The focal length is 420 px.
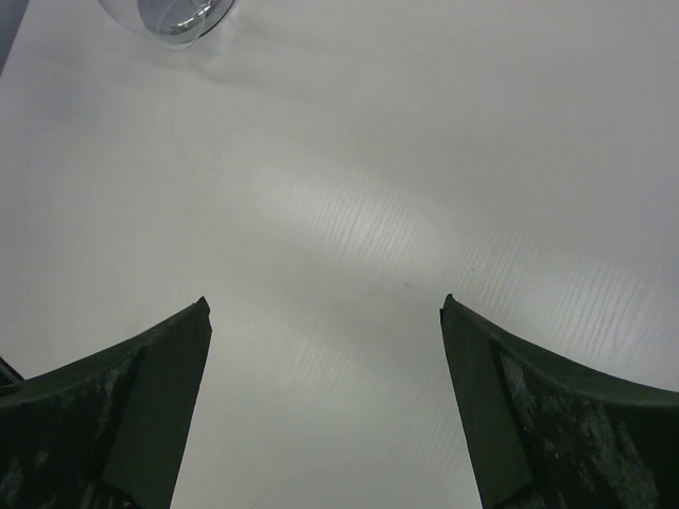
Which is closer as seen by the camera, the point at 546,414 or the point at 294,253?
the point at 546,414

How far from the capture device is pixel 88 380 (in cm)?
8.2

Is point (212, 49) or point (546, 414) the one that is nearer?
point (546, 414)

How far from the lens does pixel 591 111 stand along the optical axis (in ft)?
1.053

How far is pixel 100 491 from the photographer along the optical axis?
8.1 centimetres

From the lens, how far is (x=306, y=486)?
0.374 m

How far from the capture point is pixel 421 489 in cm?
33.7

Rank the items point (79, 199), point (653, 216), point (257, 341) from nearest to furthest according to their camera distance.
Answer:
point (653, 216) → point (257, 341) → point (79, 199)

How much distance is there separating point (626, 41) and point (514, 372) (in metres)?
0.350

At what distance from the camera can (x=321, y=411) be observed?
1.234 feet

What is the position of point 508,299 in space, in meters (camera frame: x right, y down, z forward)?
(0.132, 0.034, 0.329)

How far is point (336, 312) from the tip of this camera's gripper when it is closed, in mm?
234

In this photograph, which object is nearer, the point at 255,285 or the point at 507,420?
the point at 507,420

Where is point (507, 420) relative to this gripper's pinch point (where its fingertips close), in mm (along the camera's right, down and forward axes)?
(43, 17, -57)

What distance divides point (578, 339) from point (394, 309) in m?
0.143

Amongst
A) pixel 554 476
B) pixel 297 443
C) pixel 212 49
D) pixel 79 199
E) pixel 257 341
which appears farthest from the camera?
pixel 79 199

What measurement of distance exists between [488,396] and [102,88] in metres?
0.609

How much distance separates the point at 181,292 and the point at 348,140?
9.42 inches

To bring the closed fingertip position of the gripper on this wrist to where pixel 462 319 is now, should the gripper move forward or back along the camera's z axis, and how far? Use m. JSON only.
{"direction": "back", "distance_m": 0.023}

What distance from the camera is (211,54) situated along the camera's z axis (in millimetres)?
471

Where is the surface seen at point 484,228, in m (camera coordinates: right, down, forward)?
(0.116, -0.023, 0.341)

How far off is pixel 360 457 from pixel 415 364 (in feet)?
0.314

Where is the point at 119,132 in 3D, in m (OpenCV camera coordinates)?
(-0.278, -0.155, 0.514)

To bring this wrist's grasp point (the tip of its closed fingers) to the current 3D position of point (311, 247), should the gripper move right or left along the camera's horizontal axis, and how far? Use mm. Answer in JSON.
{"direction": "left", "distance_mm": 24}

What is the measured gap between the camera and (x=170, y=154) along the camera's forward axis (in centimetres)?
47.7

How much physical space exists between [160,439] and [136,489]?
1.4 centimetres

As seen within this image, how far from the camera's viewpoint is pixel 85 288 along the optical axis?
505 millimetres
